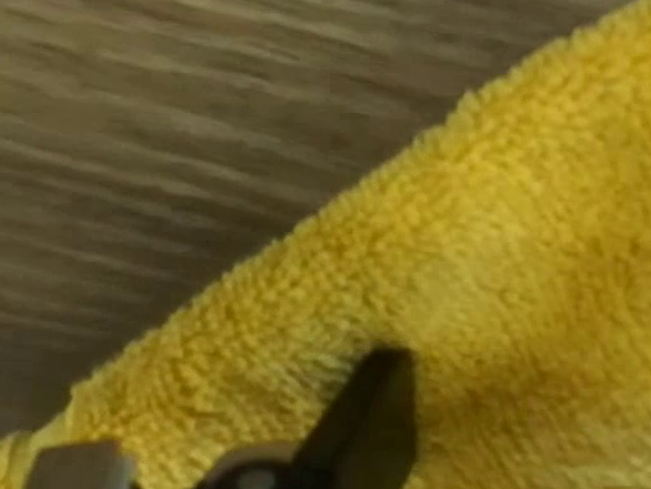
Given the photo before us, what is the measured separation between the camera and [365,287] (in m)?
0.144

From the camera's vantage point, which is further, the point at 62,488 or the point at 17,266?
the point at 17,266

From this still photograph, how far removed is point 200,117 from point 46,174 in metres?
0.027

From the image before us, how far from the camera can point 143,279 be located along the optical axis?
0.529 feet

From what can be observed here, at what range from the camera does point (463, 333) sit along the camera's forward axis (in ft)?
0.472

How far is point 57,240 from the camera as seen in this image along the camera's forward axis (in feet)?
0.529

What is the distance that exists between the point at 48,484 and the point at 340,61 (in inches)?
3.00

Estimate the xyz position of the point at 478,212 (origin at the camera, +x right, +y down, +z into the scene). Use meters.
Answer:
(0.024, -0.005, 0.140)

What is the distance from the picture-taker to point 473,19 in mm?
145

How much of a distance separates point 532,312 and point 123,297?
0.228 feet

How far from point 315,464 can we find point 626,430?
5.5 centimetres

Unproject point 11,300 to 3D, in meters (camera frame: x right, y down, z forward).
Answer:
(-0.052, 0.010, 0.165)

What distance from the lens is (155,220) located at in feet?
0.520

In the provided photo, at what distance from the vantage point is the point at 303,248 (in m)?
0.147

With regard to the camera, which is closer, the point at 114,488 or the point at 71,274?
the point at 114,488

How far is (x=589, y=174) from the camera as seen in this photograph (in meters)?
0.137

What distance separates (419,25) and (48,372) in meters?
0.087

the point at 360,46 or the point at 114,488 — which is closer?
the point at 114,488

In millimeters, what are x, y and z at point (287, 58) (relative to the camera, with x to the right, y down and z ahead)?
(-6, -30, 150)

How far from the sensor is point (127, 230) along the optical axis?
6.28 inches
